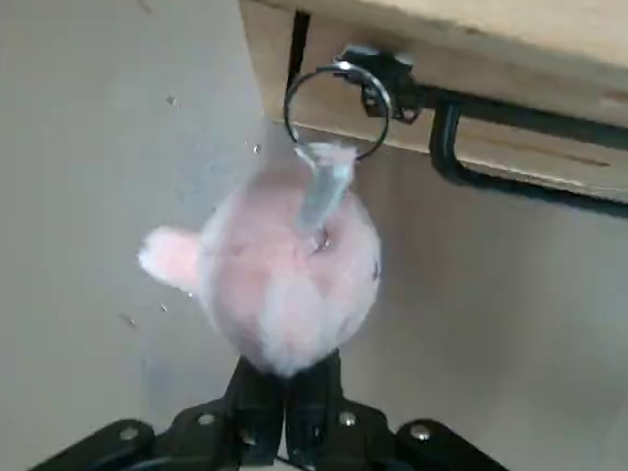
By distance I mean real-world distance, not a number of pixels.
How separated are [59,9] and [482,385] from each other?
1.844 ft

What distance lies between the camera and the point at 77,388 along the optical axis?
1.428 ft

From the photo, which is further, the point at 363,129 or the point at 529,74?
the point at 363,129

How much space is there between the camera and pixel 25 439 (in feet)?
1.44

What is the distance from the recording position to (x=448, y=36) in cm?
9.7

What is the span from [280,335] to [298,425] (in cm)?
2.6

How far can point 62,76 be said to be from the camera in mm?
384

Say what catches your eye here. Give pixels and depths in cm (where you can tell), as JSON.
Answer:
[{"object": "metal key ring", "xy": [338, 111]}, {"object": "black hook", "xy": [449, 146], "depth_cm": 17.2}, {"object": "wooden box", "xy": [459, 23], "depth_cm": 9.1}, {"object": "pink doll", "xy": [284, 281]}]

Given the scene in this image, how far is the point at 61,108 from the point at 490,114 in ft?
1.24

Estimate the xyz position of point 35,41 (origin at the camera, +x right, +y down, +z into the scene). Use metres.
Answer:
(-0.246, -0.172, 0.377)

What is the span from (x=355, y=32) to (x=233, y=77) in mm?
308

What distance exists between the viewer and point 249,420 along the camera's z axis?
11.1cm

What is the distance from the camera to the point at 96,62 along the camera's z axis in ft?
1.26

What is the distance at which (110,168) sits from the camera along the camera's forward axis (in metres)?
0.40

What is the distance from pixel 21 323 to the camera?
0.42m

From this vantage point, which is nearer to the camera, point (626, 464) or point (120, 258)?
point (120, 258)

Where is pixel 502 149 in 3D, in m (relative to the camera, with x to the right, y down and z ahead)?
(0.132, -0.060, 0.296)

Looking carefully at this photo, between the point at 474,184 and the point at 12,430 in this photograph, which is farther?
the point at 12,430
